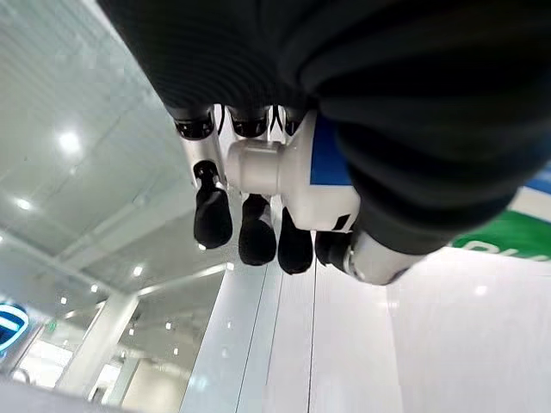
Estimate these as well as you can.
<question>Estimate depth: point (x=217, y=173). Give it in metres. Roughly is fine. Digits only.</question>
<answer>0.14</answer>
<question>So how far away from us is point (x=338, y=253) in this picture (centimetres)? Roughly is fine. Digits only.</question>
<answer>11</answer>
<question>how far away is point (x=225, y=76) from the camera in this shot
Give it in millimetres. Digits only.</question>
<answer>75</answer>
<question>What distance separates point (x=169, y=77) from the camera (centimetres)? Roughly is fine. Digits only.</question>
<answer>8</answer>
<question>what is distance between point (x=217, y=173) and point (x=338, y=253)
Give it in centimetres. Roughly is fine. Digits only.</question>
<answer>7</answer>
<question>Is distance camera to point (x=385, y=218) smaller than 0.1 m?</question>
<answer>yes</answer>
